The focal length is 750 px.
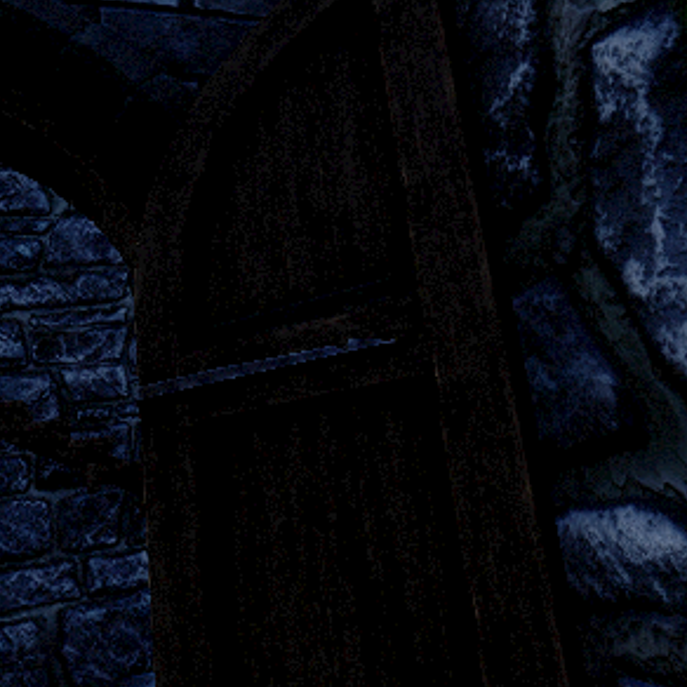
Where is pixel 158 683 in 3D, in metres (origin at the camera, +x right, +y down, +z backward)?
(-0.35, 0.64, -1.58)

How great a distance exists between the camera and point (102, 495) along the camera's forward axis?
827 cm

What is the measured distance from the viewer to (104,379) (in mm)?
8468

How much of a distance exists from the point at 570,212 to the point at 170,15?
4.21ft

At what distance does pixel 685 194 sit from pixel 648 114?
128mm

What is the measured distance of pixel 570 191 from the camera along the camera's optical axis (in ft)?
3.75

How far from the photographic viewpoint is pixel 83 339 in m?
8.47

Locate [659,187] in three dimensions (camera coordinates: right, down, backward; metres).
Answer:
(0.43, -0.21, -0.97)

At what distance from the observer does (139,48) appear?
186 centimetres

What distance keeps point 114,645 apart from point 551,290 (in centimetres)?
790

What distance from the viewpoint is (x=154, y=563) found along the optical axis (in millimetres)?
1613

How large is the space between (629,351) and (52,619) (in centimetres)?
802

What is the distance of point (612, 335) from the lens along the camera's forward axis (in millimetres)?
1089

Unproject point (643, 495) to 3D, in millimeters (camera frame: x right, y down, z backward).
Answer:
(424, 205, -1069)

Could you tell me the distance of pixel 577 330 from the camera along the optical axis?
1168 mm

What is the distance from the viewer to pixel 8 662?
778cm
